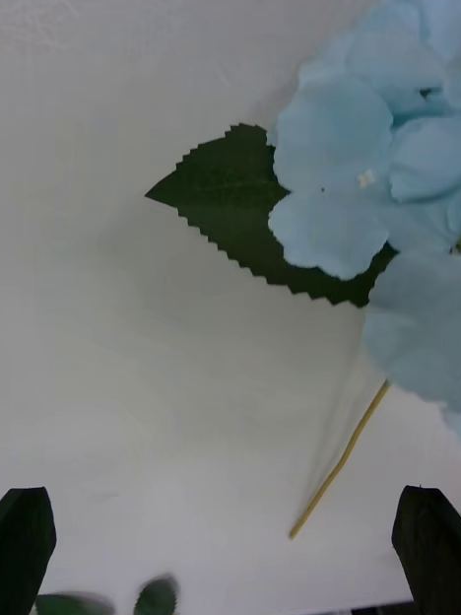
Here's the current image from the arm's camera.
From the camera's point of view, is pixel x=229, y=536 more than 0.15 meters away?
yep
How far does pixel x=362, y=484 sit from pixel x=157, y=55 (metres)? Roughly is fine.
0.25
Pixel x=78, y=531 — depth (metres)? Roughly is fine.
0.24
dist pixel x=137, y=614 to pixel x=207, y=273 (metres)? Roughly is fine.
0.26
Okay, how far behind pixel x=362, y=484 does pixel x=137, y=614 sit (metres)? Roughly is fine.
0.04
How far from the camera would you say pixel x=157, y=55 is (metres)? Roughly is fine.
0.15
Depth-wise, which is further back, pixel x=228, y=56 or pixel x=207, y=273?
pixel x=207, y=273
